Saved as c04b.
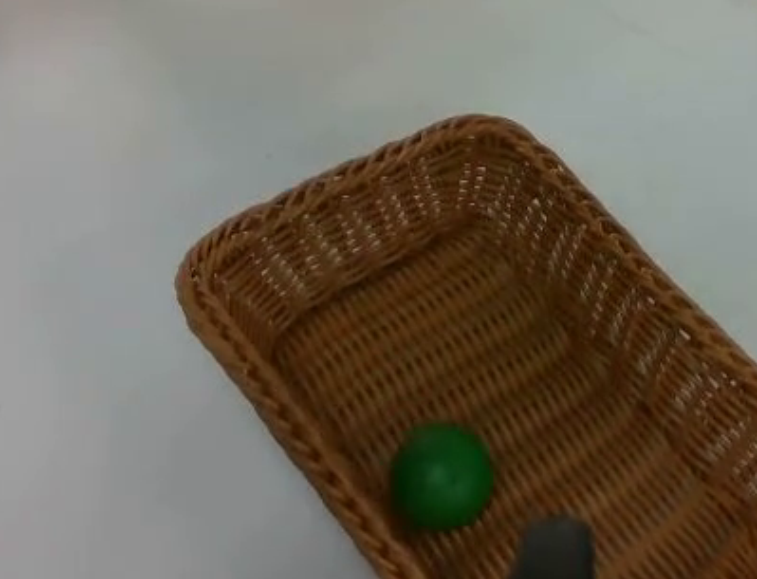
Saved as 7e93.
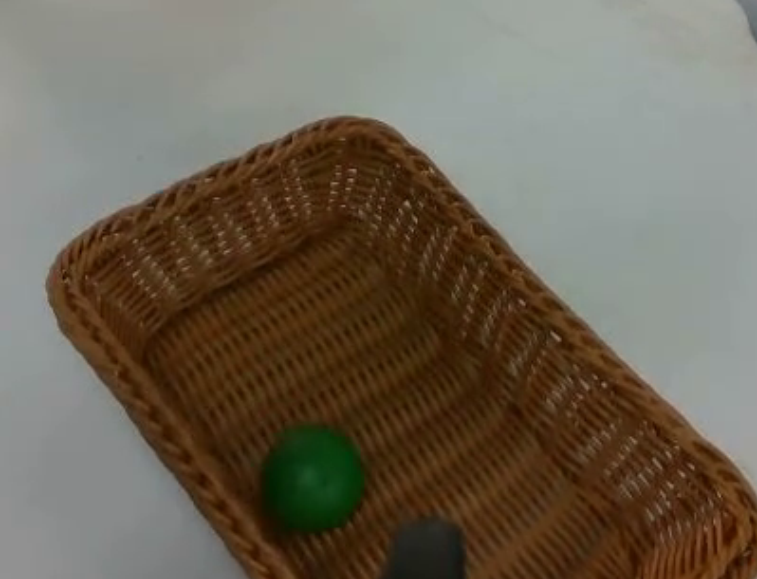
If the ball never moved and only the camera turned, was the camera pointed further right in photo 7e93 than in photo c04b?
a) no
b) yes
b
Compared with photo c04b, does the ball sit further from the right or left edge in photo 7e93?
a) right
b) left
a
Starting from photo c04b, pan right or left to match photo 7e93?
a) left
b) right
b
